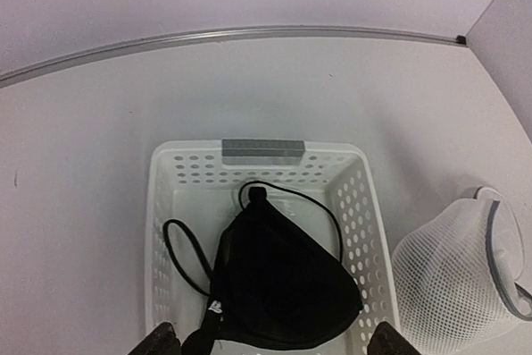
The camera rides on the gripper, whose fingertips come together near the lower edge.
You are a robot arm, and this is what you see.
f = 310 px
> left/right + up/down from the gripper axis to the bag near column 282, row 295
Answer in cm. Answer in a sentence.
Move the gripper 0.5 cm to the right and 10.3 cm down.
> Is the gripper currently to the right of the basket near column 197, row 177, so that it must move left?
Yes
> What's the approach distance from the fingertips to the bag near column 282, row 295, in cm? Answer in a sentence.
The approach-axis offset between the TCP and the bag near column 282, row 295 is 12.1 cm.
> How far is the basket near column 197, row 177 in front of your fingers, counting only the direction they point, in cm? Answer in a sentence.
For the fingertips to be even with the basket near column 197, row 177, the arm must advance 22.3 cm.
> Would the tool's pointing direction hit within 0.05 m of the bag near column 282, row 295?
No
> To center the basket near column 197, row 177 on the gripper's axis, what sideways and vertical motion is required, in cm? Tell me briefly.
You'd move 8.3 cm to the left and 4.0 cm down.
